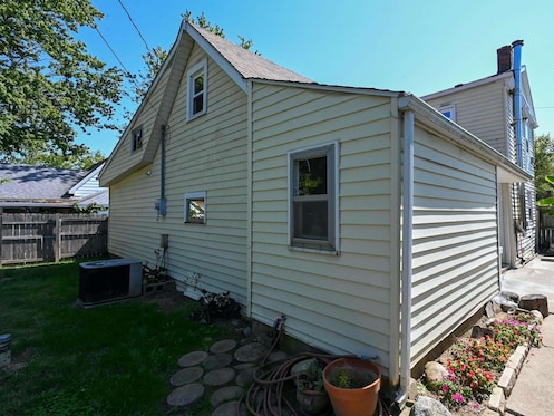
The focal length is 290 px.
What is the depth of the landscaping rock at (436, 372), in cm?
326.6
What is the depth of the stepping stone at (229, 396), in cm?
314.6
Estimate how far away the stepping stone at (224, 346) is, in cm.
423.6
